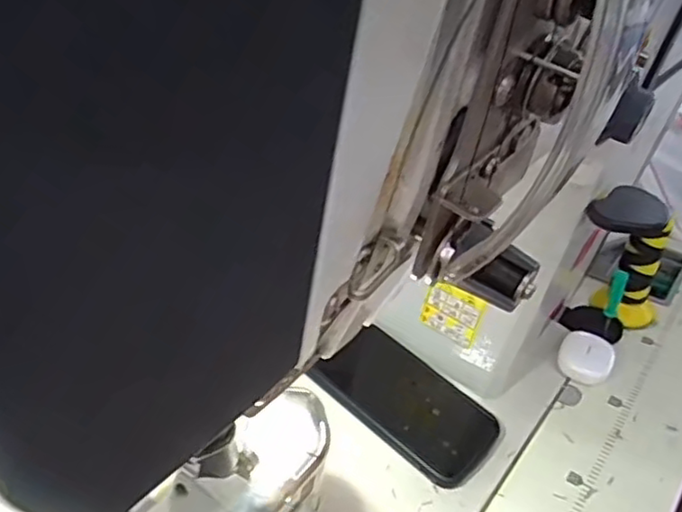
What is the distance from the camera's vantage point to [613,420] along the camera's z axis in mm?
549

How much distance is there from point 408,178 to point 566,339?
1.552 feet

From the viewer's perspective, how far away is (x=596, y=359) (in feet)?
1.915

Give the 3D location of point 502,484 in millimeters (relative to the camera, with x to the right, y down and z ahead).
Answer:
(122, 174, 491)

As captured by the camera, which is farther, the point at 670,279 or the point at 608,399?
the point at 670,279

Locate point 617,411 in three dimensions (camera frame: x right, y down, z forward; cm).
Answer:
(23.8, 13.4, 55.6)

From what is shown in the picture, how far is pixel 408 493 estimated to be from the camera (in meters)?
0.477

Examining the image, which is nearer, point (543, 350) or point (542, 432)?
point (542, 432)

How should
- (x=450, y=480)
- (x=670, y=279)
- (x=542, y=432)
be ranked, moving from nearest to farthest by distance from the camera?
(x=450, y=480)
(x=542, y=432)
(x=670, y=279)

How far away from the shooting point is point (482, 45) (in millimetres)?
164

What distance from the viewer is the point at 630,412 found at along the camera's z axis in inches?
21.79

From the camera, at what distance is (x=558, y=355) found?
604 mm

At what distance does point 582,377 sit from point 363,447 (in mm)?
216

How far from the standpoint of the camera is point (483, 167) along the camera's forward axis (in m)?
0.195

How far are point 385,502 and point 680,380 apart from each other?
30.9cm

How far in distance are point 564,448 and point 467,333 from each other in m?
0.123

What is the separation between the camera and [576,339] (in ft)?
1.968

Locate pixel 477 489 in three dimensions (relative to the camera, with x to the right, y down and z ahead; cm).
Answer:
(10.2, 17.4, 48.2)

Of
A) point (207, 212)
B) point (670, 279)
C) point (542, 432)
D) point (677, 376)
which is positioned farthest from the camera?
point (670, 279)

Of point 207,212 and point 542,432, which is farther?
point 542,432

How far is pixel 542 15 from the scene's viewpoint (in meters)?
0.166

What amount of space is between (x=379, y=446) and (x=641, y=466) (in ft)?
0.684

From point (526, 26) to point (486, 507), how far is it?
0.396 meters
